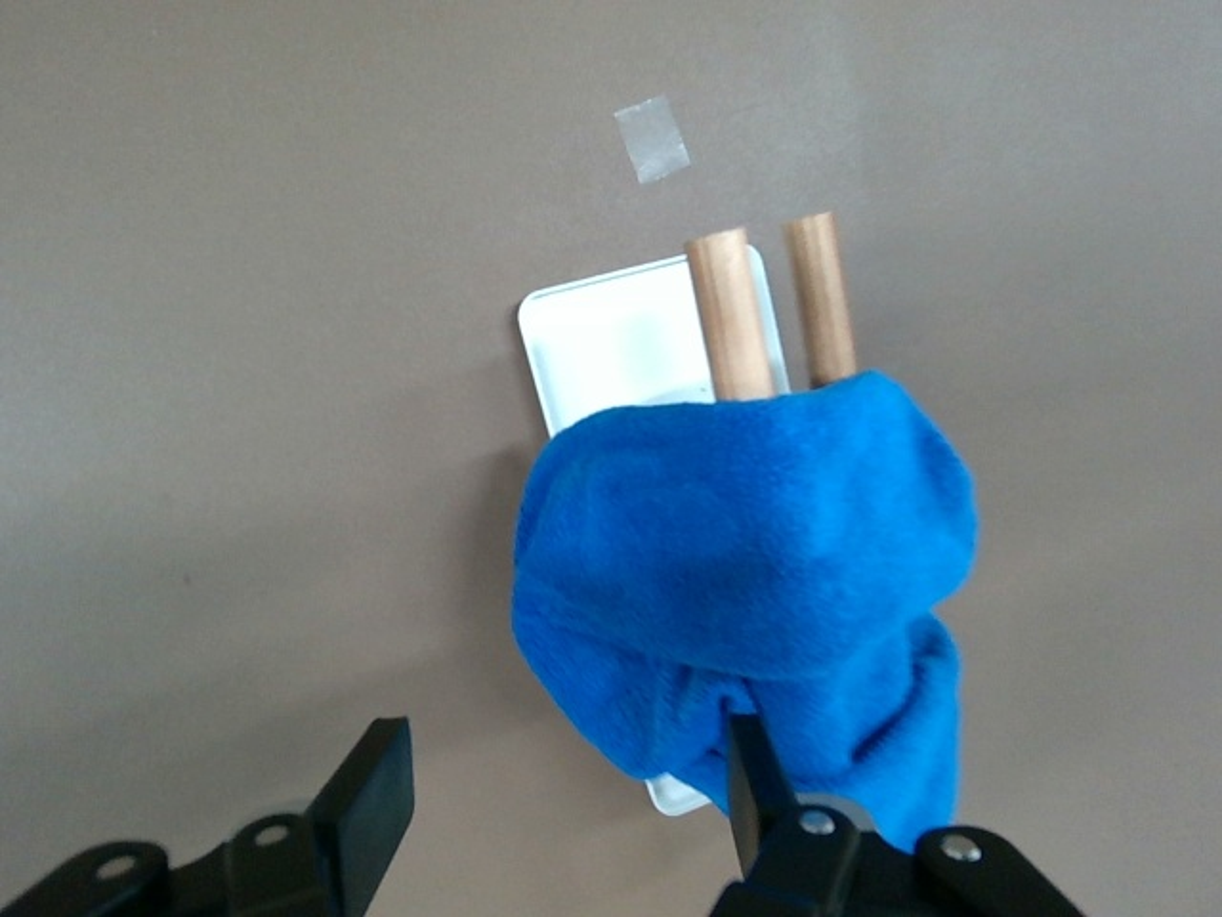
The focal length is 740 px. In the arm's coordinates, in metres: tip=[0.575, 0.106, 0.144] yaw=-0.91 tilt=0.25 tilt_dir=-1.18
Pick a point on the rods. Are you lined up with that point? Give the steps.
Rods: pixel (732, 316)
Where the gripper would land: (525, 617)
Error right in the image ~ 0.044 m
Error up in the image ~ 0.095 m
Image right, in the arm's axes = (cos(yaw), sin(yaw)) = (cos(-0.91), sin(-0.91)) = (0.614, -0.790)
Image up, in the arm's axes = (-sin(yaw), cos(yaw)) = (0.790, 0.614)
Move = error right * image right + error up * image up = 0.044 * (0.614, -0.790) + 0.095 * (0.790, 0.614) = (0.102, 0.024) m
Goal = tip + move = (0.575, 0.106) + (0.102, 0.024) = (0.677, 0.130) m
Distance to move = sqrt(0.102**2 + 0.024**2) = 0.105 m
Lined up (within 0.02 m)? 0.105 >= 0.02, so no
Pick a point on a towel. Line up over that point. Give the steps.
Towel: pixel (743, 553)
Where the gripper would land: (525, 617)
Error right in the image ~ 0.048 m
Error up in the image ~ 0.036 m
Image right, in the arm's axes = (cos(yaw), sin(yaw)) = (cos(-0.91), sin(-0.91)) = (0.614, -0.790)
Image up, in the arm's axes = (-sin(yaw), cos(yaw)) = (0.790, 0.614)
Move = error right * image right + error up * image up = 0.048 * (0.614, -0.790) + 0.036 * (0.790, 0.614) = (0.058, -0.016) m
Goal = tip + move = (0.575, 0.106) + (0.058, -0.016) = (0.633, 0.090) m
Distance to move = sqrt(0.058**2 + (-0.016)**2) = 0.060 m
Lined up before moving (within 0.02 m)? 0.060 >= 0.02, so no
